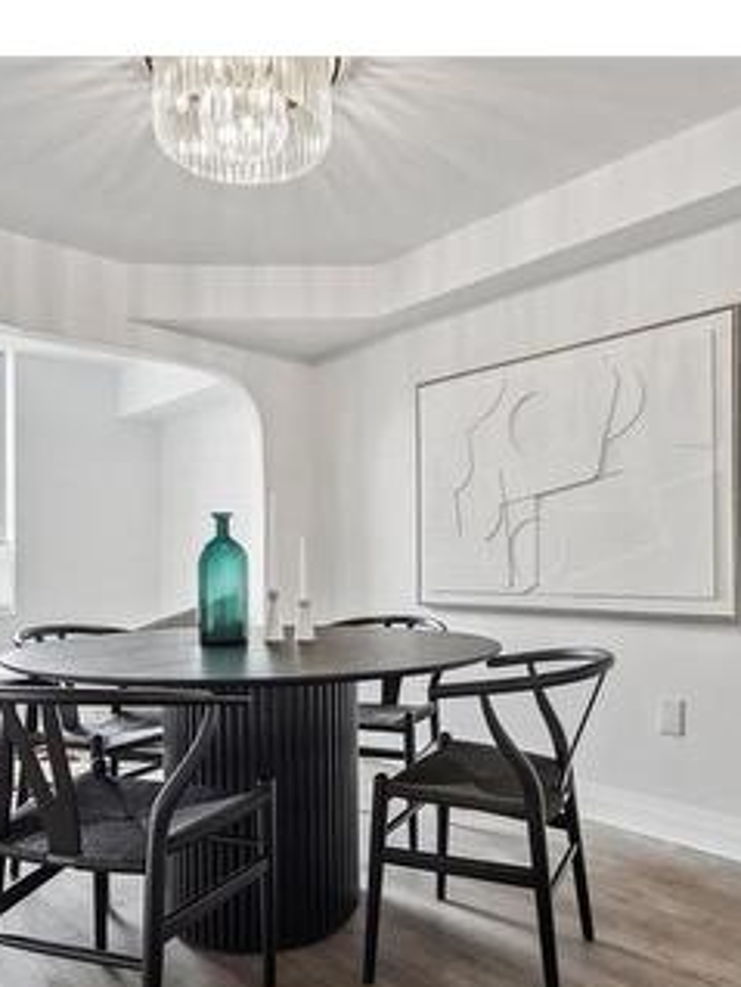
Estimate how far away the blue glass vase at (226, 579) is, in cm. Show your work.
Edge pixels: (223, 511), (222, 648)
True size ≈ 37.2 cm
Size in the image = √((223 − 222)² + (648 − 511)²) = 137 px
Focal length ≈ 780 px
Distance from the camera = focal length × true size ÷ size in the image = 780 × 37.2 ÷ 137 = 211.8 cm
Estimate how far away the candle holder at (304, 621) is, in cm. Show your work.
Edge pixels: (300, 596), (305, 641)
True size ≈ 12.7 cm
Size in the image = √((305 − 300)² + (641 − 596)²) = 45 px
Distance from the camera = focal length × true size ÷ size in the image = 780 × 12.7 ÷ 45 = 220.1 cm
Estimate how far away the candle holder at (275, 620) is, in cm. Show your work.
Edge pixels: (269, 588), (274, 644)
True size ≈ 16.6 cm
Size in the image = √((274 − 269)² + (644 − 588)²) = 56 px
Distance from the camera = focal length × true size ÷ size in the image = 780 × 16.6 ÷ 56 = 231.2 cm
